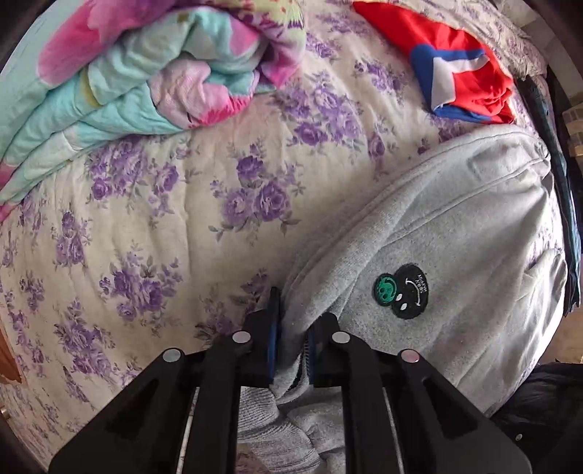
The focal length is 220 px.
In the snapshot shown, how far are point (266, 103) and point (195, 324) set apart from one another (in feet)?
0.510

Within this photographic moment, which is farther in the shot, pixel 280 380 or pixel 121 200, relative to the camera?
pixel 121 200

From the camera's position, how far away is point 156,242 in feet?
0.412

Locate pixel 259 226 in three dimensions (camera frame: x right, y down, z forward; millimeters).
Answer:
(-18, -8, 132)

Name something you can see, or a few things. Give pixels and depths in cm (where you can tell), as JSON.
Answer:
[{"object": "red garment", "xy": [462, 72]}, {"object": "folded floral quilt", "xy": [109, 81]}, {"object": "bed", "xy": [164, 204], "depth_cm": 12.7}]

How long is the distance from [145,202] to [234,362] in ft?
0.386

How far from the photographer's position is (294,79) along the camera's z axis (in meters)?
0.136

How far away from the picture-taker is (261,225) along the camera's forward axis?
13.3 cm

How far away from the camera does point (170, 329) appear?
12.5cm

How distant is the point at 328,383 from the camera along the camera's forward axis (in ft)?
0.216

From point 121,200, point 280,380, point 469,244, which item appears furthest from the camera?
point 469,244

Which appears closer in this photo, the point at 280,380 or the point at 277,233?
the point at 280,380

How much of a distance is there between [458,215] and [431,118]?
106 millimetres

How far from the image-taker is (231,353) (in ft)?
0.224

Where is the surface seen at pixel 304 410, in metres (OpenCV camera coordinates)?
(0.010, 0.116, 0.120)

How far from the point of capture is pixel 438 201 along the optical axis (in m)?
0.144

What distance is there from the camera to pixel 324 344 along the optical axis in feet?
0.256

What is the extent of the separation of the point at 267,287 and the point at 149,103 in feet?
0.454
